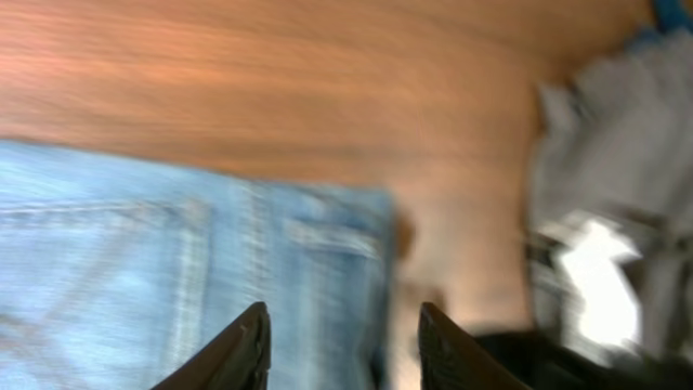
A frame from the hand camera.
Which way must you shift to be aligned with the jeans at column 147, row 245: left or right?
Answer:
left
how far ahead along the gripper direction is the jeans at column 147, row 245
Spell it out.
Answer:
twelve centimetres
